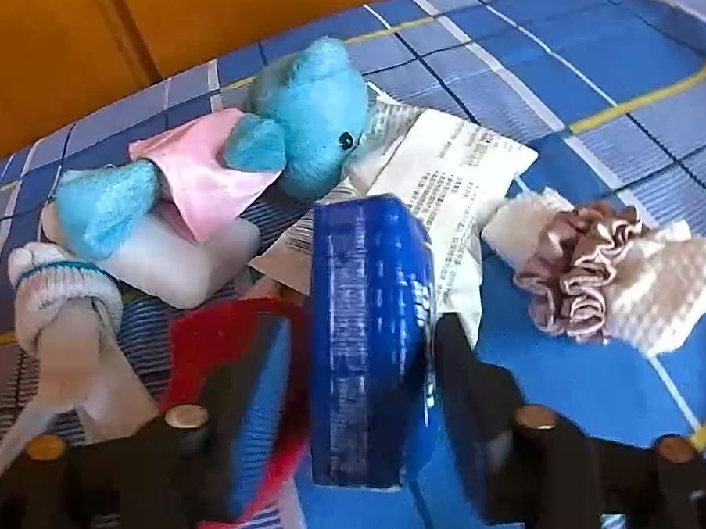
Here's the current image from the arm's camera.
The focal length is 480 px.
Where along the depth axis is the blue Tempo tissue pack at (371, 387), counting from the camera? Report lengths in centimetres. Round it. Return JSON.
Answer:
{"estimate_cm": 11}
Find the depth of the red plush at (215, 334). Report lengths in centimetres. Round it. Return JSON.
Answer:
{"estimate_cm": 16}
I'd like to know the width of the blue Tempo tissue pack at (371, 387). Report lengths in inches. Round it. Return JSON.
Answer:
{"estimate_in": 1}
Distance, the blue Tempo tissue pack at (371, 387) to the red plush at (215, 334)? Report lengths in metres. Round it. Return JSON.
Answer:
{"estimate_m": 0.07}
